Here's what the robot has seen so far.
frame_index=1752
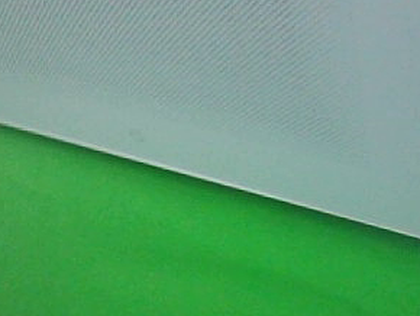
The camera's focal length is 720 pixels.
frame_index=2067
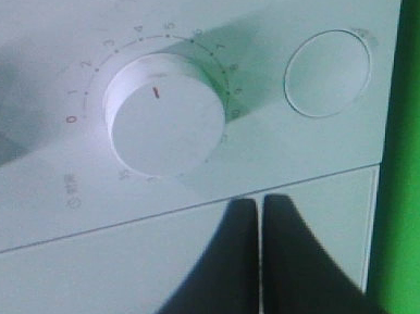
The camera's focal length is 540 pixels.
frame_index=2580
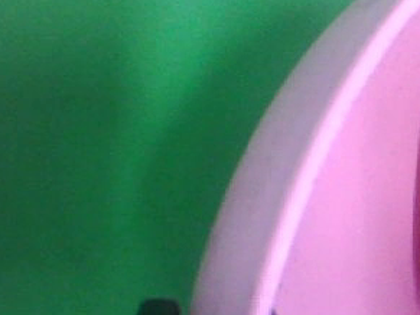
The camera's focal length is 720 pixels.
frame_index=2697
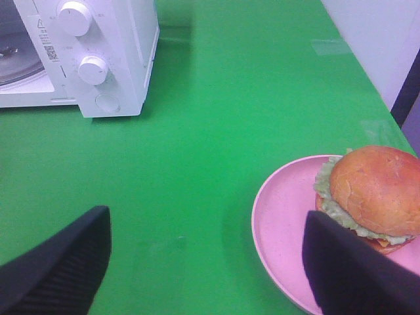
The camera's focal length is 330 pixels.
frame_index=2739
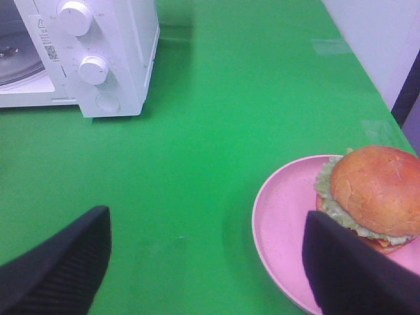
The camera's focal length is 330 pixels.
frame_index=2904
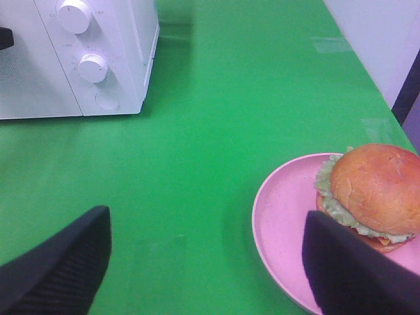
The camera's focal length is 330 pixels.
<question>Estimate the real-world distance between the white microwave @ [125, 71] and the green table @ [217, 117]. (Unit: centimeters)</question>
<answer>roughly 15cm</answer>
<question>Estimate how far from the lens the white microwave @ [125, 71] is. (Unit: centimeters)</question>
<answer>roughly 46cm</answer>
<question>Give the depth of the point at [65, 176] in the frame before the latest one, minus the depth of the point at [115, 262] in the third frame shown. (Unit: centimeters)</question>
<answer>27cm</answer>
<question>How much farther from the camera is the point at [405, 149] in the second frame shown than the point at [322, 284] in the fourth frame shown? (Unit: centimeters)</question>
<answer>12cm</answer>
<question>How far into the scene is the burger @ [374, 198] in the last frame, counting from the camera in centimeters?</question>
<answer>roughly 28cm</answer>
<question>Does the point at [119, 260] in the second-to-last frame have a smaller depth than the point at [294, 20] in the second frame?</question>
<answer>no</answer>
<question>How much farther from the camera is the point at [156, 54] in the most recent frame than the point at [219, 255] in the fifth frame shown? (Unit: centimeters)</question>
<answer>29cm</answer>
